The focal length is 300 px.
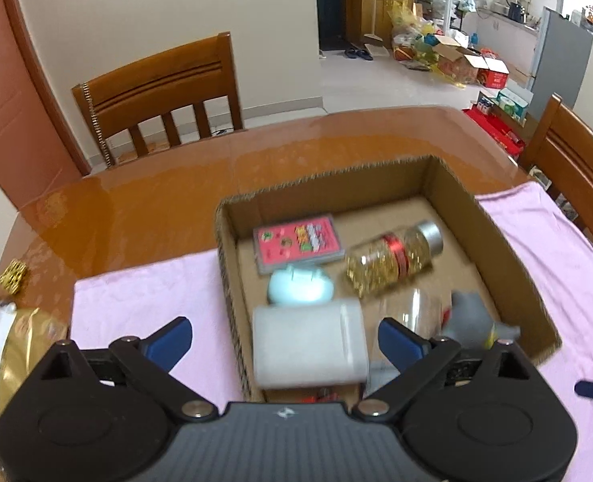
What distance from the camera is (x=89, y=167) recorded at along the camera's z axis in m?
1.776

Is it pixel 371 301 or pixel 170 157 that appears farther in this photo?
pixel 170 157

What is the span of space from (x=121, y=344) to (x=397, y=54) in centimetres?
360.7

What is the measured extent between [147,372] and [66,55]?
210.9 centimetres

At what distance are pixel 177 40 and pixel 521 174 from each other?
1837mm

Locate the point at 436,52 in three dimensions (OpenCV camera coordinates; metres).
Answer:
(1.487, -1.990, 2.442)

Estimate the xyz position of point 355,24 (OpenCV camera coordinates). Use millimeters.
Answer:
(741, -2628, 2892)

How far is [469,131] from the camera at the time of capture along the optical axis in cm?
48.3

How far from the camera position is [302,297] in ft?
0.817

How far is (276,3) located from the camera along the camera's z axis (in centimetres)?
137.7

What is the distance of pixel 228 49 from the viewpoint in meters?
0.565

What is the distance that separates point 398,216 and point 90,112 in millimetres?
668

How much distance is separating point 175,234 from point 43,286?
22.6 centimetres

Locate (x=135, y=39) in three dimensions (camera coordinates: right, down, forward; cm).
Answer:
(-93.8, -121.3, 129.4)

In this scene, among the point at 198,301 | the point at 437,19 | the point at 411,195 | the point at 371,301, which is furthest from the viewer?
the point at 437,19

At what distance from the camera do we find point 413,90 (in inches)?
88.94

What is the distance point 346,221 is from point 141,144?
581 mm

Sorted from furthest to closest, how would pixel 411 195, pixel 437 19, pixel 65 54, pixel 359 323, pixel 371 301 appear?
pixel 437 19 → pixel 65 54 → pixel 411 195 → pixel 371 301 → pixel 359 323

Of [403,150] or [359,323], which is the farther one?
[403,150]

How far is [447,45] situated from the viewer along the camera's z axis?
2.276 metres

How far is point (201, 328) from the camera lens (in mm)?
276

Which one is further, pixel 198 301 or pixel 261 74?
pixel 261 74

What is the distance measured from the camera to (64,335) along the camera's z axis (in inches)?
10.27
